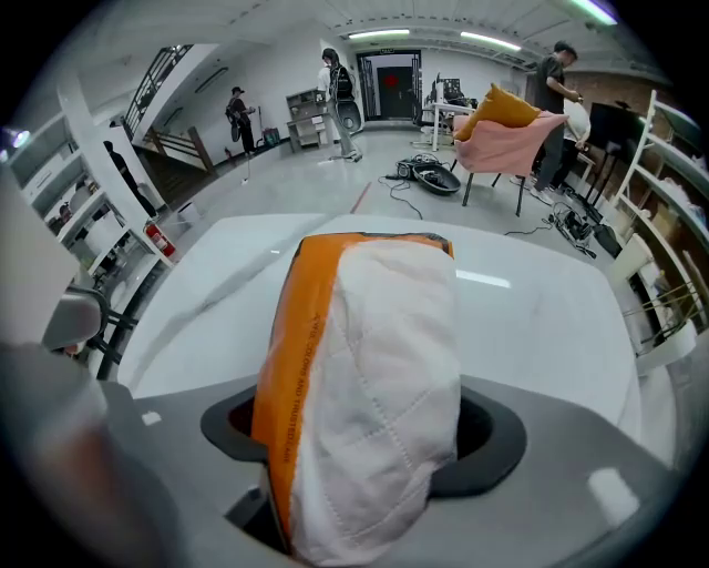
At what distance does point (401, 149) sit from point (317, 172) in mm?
1492

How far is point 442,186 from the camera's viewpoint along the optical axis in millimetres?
1169

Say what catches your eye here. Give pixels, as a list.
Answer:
- orange tissue pack (365, 377)

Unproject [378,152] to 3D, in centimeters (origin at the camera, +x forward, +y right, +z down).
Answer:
(211.2, 36.5, -206.2)

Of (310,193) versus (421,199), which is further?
(310,193)

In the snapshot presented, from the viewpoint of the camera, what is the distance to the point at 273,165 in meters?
2.562

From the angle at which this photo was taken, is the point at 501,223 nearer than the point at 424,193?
Yes

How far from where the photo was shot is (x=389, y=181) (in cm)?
137.1

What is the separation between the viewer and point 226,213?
1.551 meters

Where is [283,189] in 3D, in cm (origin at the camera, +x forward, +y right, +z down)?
(162.7, -78.9, -111.4)

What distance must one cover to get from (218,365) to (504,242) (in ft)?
1.469

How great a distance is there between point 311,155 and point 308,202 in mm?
2066

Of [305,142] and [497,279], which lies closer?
[497,279]

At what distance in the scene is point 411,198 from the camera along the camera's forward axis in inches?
45.21

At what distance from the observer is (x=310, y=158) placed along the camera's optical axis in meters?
2.391

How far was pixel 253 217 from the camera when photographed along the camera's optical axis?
35.3cm

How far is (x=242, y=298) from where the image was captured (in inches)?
8.45

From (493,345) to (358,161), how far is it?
2.470 meters
